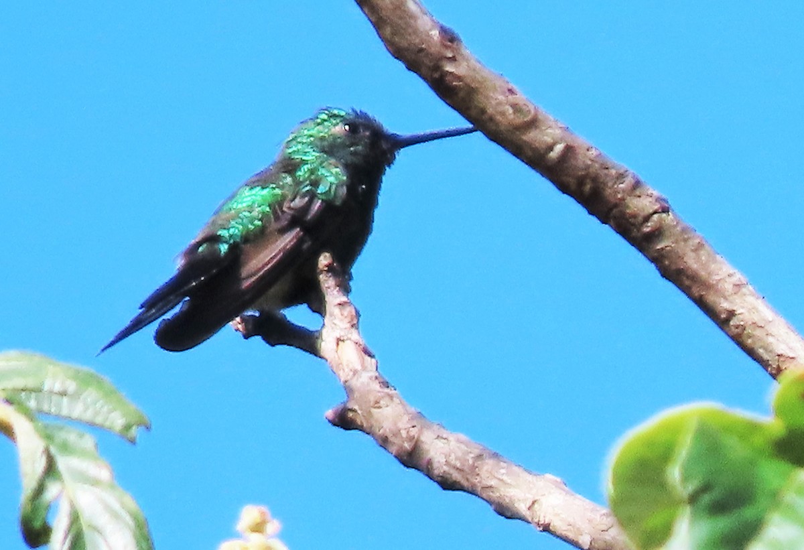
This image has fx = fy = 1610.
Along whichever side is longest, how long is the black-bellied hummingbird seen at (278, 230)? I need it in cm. 9.4
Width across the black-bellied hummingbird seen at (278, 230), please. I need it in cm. 3.2
